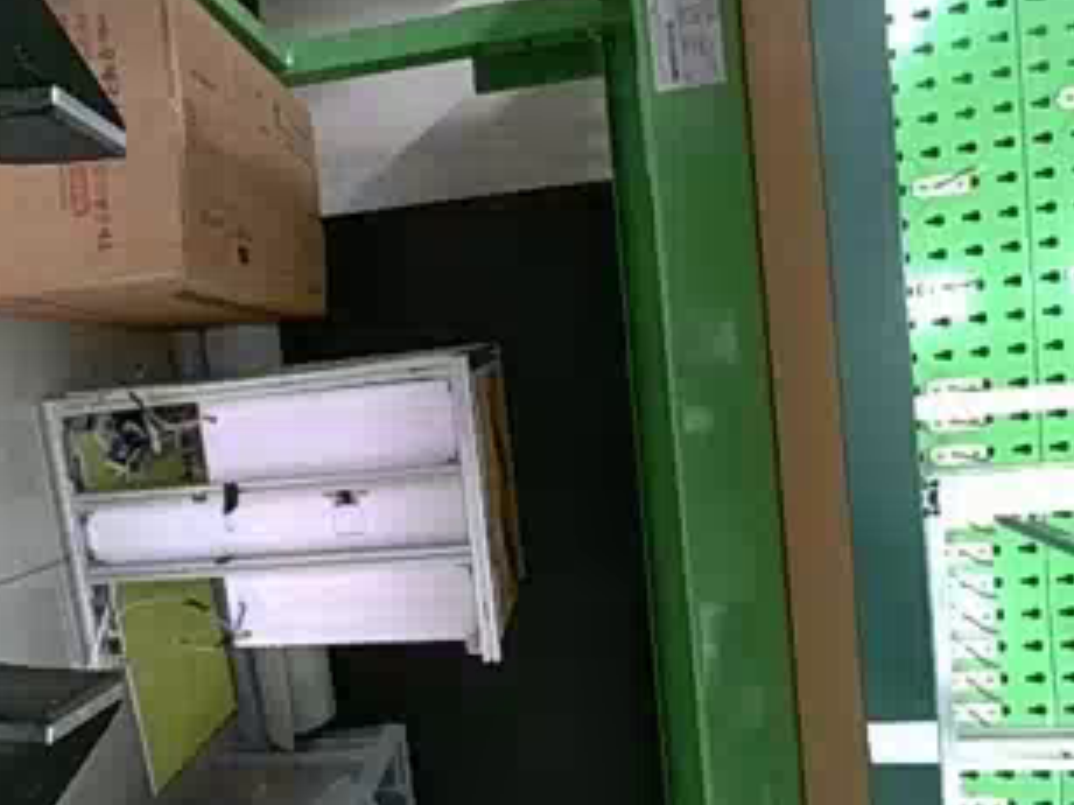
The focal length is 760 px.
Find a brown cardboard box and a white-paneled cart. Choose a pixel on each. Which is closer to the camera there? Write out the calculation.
Brown cardboard box: at (159, 239), depth ~ 75.2 cm
White-paneled cart: at (309, 484), depth ~ 90.3 cm
Depths: 75.2 < 90.3
Closer: brown cardboard box
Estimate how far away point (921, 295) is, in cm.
111.7
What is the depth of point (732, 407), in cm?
44.9
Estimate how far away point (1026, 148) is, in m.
1.08
